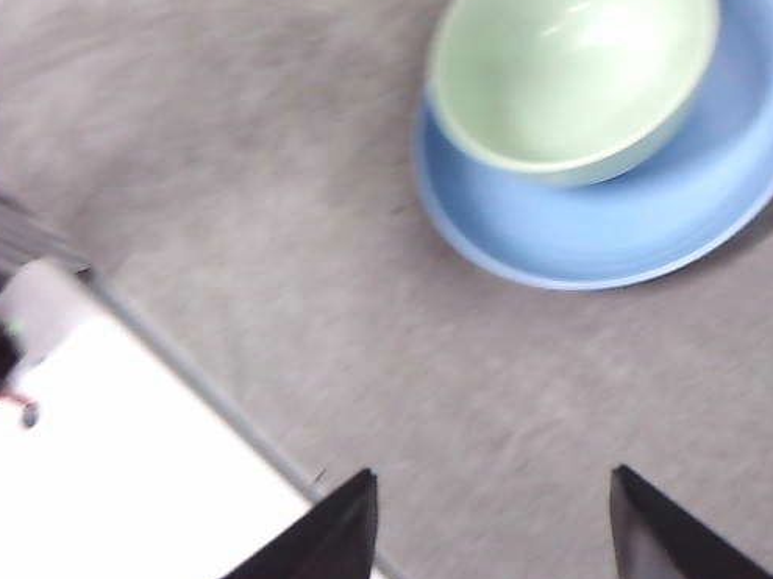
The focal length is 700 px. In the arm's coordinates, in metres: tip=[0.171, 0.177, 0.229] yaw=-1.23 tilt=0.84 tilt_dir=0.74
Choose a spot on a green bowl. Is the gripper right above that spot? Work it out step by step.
Green bowl: pixel (569, 55)
Spot straight below the gripper: (680, 564)
Error right in the picture ≈ -0.033 m
Error up in the picture ≈ 0.266 m
Picture right, in the arm's axes = (cos(yaw), sin(yaw)) = (cos(-1.23), sin(-1.23)) = (0.334, -0.942)
Picture up, in the arm's axes = (-sin(yaw), cos(yaw)) = (0.942, 0.334)
Move = error right · picture right + error up · picture up = -0.033 · (0.334, -0.942) + 0.266 · (0.942, 0.334) = (0.240, 0.120) m
Goal = tip + move = (0.171, 0.177) + (0.240, 0.120) = (0.411, 0.297) m
Length of the move = √(0.240² + 0.120²) = 0.268 m
Lined up (within 0.02 m)? 0.268 ≥ 0.02, so no
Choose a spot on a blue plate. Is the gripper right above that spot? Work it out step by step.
Blue plate: pixel (642, 223)
Spot straight below the gripper: (680, 564)
Error right in the picture ≈ -0.002 m
Error up in the picture ≈ 0.162 m
Picture right, in the arm's axes = (cos(yaw), sin(yaw)) = (cos(-1.23), sin(-1.23)) = (0.334, -0.942)
Picture up, in the arm's axes = (-sin(yaw), cos(yaw)) = (0.942, 0.334)
Move = error right · picture right + error up · picture up = -0.002 · (0.334, -0.942) + 0.162 · (0.942, 0.334) = (0.152, 0.056) m
Goal = tip + move = (0.171, 0.177) + (0.152, 0.056) = (0.323, 0.233) m
Length of the move = √(0.152² + 0.056²) = 0.162 m
Lined up (within 0.02 m)? 0.162 ≥ 0.02, so no
